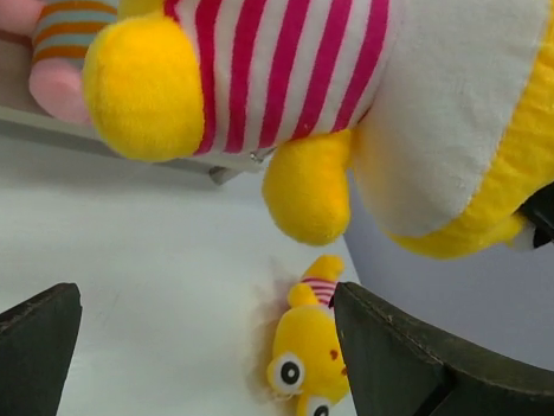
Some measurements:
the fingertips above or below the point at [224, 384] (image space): Above.
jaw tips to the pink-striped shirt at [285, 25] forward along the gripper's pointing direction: 4.2 centimeters.
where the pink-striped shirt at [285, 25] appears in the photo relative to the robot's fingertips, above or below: Above.
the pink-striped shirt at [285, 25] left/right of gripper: Right.
